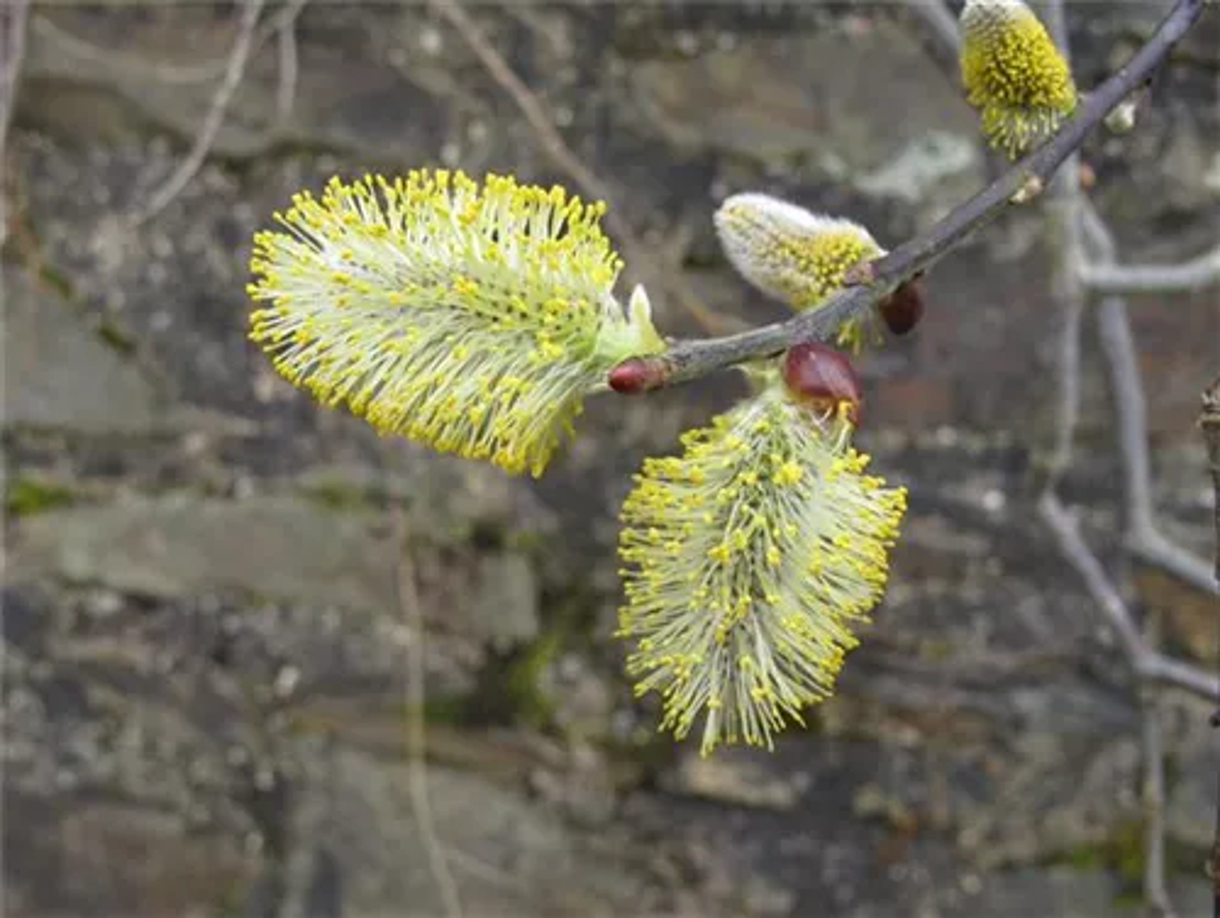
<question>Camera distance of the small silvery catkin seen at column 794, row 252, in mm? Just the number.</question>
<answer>208</answer>
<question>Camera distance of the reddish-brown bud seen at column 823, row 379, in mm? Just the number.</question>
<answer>189</answer>
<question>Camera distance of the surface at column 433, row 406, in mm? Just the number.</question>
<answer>199</answer>
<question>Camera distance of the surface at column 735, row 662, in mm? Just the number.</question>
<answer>197</answer>
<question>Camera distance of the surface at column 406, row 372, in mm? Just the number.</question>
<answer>199</answer>
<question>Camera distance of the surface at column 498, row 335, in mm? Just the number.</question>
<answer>199</answer>
